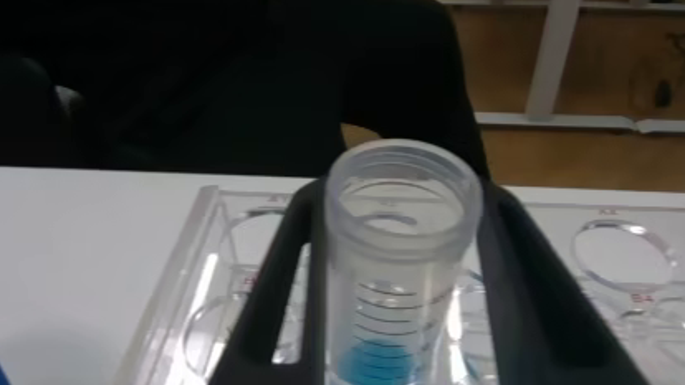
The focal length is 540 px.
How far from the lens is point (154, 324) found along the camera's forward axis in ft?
0.448

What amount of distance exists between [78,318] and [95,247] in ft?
0.142

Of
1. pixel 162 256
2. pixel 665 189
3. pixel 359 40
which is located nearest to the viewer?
pixel 162 256

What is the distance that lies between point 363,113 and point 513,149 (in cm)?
74.7

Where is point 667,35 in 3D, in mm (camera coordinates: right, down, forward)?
(1289, -622, 2109)

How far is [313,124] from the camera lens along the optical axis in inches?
27.71

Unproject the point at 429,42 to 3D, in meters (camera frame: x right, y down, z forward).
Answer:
(0.147, -0.252, 0.910)

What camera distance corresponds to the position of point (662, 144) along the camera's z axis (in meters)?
1.534

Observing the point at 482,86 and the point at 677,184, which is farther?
the point at 482,86

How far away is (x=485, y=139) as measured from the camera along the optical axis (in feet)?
5.195

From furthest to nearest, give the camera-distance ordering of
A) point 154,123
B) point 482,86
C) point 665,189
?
1. point 482,86
2. point 665,189
3. point 154,123

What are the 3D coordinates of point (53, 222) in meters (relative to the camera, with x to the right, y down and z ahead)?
(-0.149, 0.016, 0.279)

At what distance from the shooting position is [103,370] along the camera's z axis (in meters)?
0.208

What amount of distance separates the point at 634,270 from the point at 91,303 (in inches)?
9.50

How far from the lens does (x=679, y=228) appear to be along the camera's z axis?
16.7 centimetres

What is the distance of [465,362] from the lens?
0.657 feet

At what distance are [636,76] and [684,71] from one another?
0.594 feet

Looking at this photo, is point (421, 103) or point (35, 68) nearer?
point (35, 68)

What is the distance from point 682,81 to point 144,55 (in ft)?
6.089

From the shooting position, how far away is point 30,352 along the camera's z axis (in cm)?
21.7

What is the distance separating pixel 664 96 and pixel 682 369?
5.984ft

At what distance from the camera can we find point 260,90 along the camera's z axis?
68.0cm

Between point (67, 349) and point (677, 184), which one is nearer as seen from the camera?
point (67, 349)
